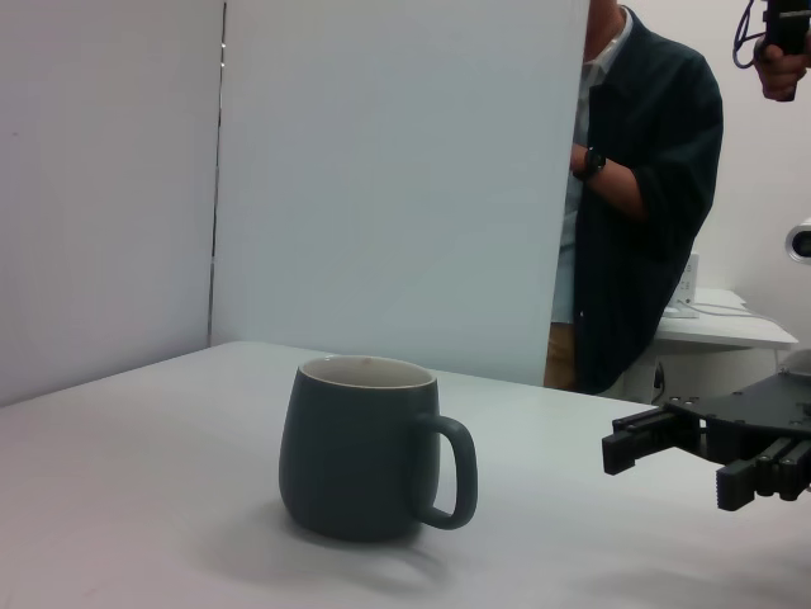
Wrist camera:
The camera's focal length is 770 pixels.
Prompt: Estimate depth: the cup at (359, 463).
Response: 0.411 m

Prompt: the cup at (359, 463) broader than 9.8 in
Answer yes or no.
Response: no

